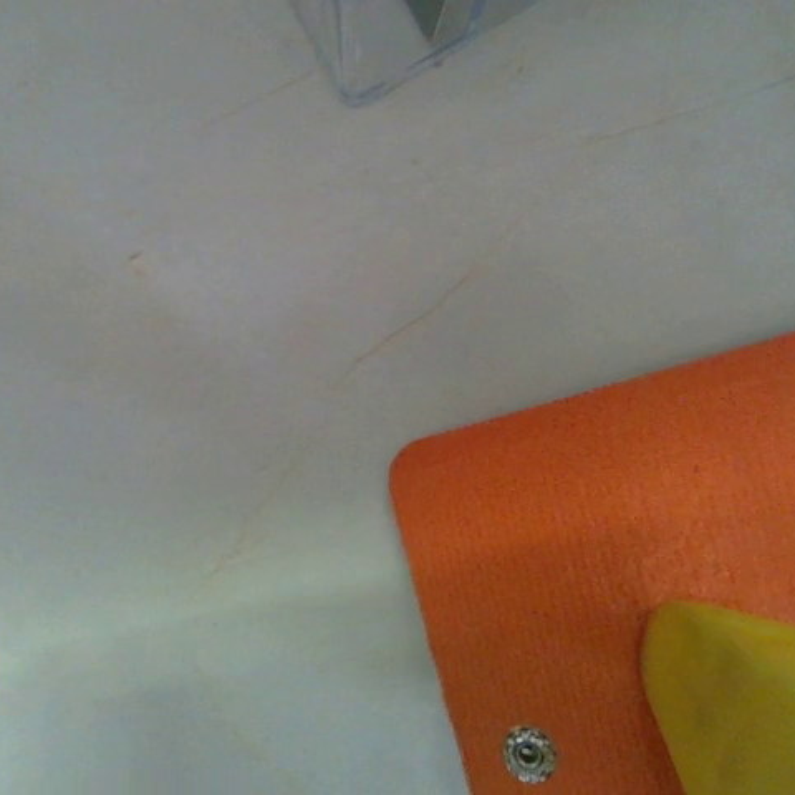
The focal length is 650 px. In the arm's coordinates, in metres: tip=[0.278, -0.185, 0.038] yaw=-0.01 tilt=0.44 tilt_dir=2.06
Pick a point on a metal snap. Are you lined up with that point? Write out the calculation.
Metal snap: at (529, 752)
Spot straight below the gripper: (344, 581)
Error right in the picture ≈ 0.031 m
Error up in the picture ≈ -0.025 m
Picture right, in the arm's axes = (cos(yaw), sin(yaw)) = (cos(-0.01), sin(-0.01)) = (1.000, -0.010)
Picture up, in the arm's axes = (-sin(yaw), cos(yaw)) = (0.010, 1.000)
Move = error right × picture right + error up × picture up = 0.031 × (1.000, -0.010) + (-0.025) × (0.010, 1.000) = (0.031, -0.025) m
Goal = tip + move = (0.278, -0.185) + (0.031, -0.025) = (0.309, -0.210) m
Distance to move = √(0.031² + (-0.025)²) = 0.040 m
Lined up (within 0.02 m)? 0.040 ≥ 0.02, so no
